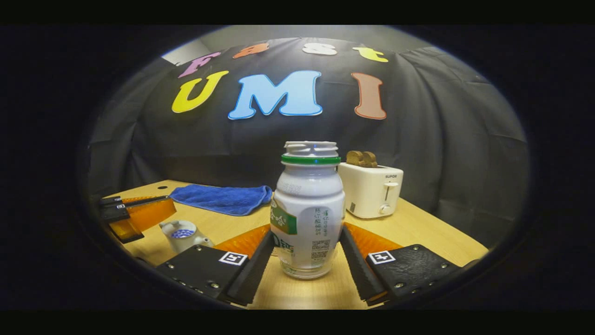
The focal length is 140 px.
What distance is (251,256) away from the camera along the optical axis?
79mm

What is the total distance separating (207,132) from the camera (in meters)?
0.49

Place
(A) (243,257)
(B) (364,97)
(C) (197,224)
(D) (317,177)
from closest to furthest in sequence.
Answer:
1. (A) (243,257)
2. (D) (317,177)
3. (C) (197,224)
4. (B) (364,97)

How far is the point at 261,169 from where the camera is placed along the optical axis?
52.1cm

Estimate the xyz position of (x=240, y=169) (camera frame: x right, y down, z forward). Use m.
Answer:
(-0.229, -0.043, 0.524)

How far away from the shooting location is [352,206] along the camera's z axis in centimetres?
34.7

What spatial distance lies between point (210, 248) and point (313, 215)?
0.08m

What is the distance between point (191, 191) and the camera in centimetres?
35.5

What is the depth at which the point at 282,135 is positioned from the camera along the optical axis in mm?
485

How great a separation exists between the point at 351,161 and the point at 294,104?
0.31m

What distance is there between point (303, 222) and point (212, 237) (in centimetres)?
23.5

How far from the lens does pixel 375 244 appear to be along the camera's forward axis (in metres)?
0.09

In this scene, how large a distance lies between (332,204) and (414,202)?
721mm

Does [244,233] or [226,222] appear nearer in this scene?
[244,233]

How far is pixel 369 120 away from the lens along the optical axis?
0.45m

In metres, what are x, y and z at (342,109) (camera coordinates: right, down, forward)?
(0.171, -0.300, 0.450)

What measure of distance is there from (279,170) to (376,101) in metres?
0.53

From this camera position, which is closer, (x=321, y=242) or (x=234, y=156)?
(x=321, y=242)

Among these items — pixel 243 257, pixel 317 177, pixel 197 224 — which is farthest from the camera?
pixel 197 224

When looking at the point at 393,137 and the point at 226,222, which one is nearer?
the point at 226,222

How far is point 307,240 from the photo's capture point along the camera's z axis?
99mm

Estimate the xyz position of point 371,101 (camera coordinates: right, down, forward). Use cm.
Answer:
(30.8, -36.7, 42.9)

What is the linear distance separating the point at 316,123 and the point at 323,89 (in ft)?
0.59
